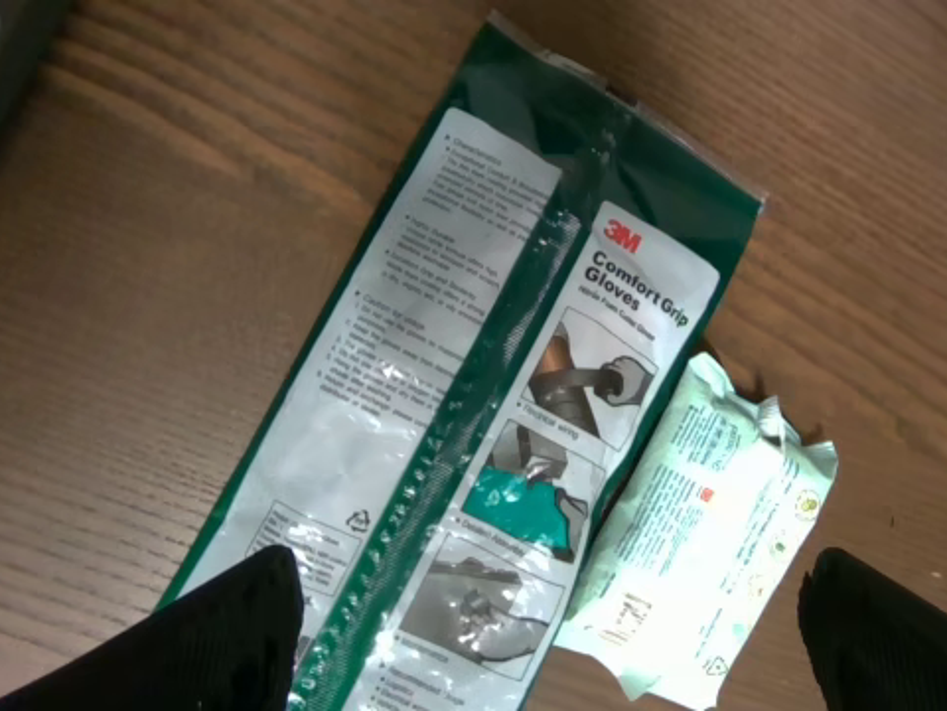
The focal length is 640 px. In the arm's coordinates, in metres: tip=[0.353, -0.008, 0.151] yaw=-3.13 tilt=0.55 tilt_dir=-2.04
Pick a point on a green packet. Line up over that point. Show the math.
Green packet: at (435, 467)
Spot straight below the gripper: (435, 455)
Gap right in the image ≈ 0.000 m
Gap up in the image ≈ -0.005 m
Image right, in the arm's axes = (cos(yaw), sin(yaw)) = (cos(-3.13), sin(-3.13)) = (-1.000, -0.012)
Image up, in the arm's axes = (-sin(yaw), cos(yaw)) = (0.012, -1.000)
Move = gap right · image right + gap up · image up = 0.000 · (-1.000, -0.012) + (-0.005) · (0.012, -1.000) = (0.000, 0.005) m
New position = tip + move = (0.353, -0.008) + (0.000, 0.005) = (0.353, -0.003) m
Distance to move = √(0.000² + 0.005²) = 0.005 m
Lined up before the move (within 0.02 m)? 0.005 < 0.02, so yes
